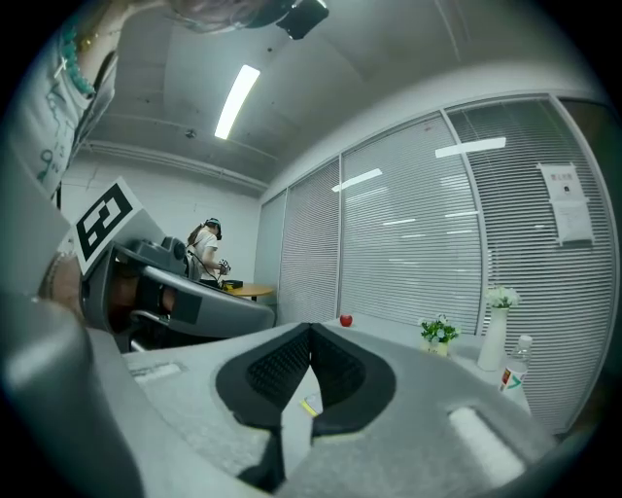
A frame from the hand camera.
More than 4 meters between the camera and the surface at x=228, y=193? no
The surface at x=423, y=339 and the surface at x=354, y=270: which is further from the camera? the surface at x=354, y=270
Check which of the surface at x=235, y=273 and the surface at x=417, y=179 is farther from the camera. the surface at x=235, y=273
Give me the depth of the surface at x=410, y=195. around 0.97 meters
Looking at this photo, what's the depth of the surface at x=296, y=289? around 1.85 meters
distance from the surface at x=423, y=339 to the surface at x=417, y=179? around 1.09 meters
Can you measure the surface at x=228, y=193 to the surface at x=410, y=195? around 3.40 meters
